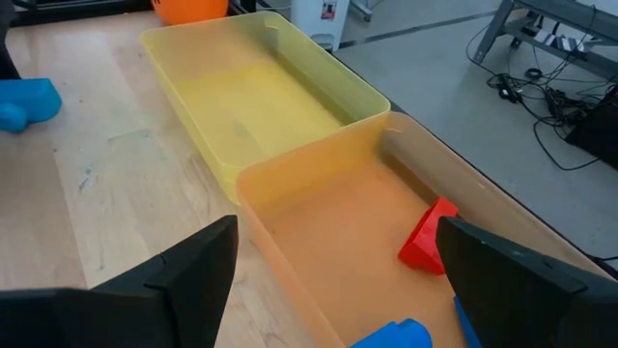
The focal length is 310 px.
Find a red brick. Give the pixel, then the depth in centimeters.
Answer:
(427, 237), 26.0 centimeters

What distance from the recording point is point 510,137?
1.728 metres

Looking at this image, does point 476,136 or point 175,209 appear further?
point 476,136

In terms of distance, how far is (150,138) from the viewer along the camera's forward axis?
338 millimetres

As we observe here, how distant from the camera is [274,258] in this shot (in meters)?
0.228

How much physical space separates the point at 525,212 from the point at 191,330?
0.878 feet

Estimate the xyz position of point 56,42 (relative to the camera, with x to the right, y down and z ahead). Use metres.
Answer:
(-0.361, -0.189, 0.438)

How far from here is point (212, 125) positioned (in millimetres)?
364

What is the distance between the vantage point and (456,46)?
7.881ft

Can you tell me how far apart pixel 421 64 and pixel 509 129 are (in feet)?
2.437

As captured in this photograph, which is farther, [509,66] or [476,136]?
[509,66]

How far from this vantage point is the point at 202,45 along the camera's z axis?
0.402 m

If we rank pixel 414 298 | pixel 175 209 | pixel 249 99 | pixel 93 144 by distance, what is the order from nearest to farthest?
pixel 414 298, pixel 175 209, pixel 93 144, pixel 249 99

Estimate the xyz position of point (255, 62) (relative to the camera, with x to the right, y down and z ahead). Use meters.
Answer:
(-0.080, -0.164, 0.450)

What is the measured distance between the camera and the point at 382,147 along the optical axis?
13.12 inches

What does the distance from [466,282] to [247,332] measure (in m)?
0.195

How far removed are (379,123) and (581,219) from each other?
5.247 feet

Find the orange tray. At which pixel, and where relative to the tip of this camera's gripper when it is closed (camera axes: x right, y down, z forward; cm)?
(319,232), offset (-0.3, 3.5, 18.3)

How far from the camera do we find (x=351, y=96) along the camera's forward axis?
35.6 cm
